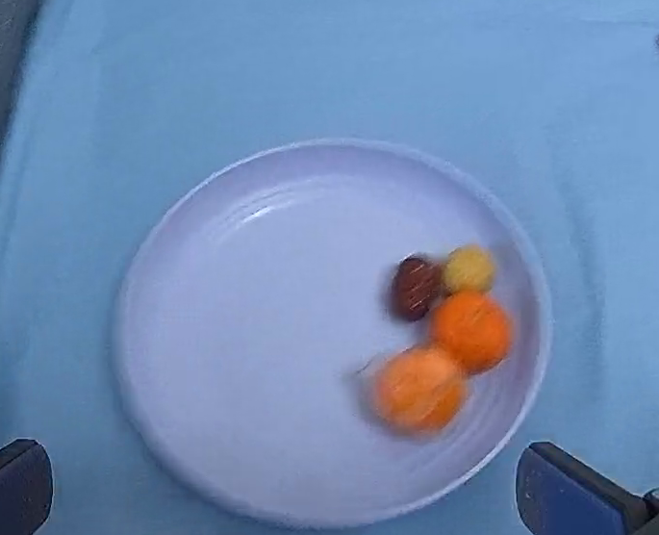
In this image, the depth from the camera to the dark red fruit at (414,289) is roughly 34 centimeters.
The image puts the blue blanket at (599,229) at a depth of 37 centimeters.
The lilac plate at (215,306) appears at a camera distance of 35 centimeters.
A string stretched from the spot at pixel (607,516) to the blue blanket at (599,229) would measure 29 centimeters.
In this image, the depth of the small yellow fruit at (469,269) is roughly 34 centimeters.
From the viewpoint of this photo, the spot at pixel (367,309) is 35 centimeters away.
